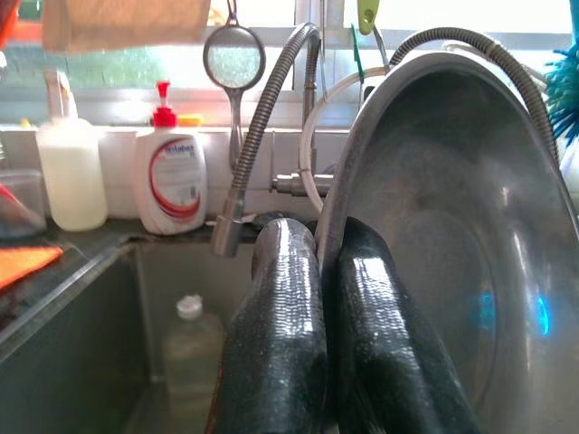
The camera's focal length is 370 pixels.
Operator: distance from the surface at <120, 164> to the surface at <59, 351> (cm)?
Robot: 26.3
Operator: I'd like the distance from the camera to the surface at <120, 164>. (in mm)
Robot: 488
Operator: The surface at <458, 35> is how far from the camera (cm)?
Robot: 34.6
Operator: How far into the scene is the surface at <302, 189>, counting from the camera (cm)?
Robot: 43.8
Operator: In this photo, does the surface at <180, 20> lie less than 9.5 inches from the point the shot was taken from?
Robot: No.
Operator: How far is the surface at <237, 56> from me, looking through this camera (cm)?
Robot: 46.0
